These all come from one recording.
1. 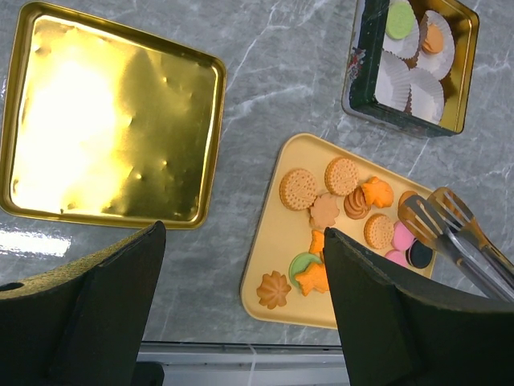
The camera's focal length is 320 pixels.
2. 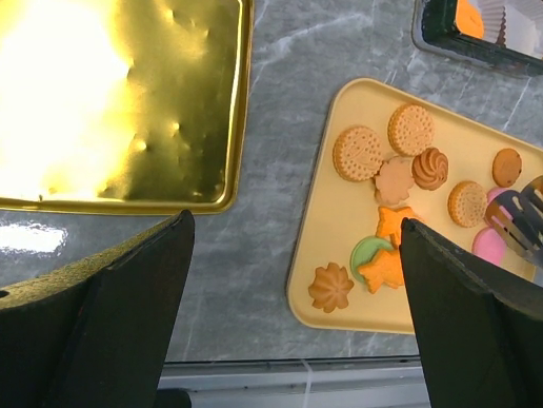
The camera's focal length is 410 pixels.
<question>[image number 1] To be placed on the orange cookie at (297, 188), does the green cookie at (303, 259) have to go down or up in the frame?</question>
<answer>Up.</answer>
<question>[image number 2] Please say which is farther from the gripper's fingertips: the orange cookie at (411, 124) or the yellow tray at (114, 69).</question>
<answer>The orange cookie.</answer>
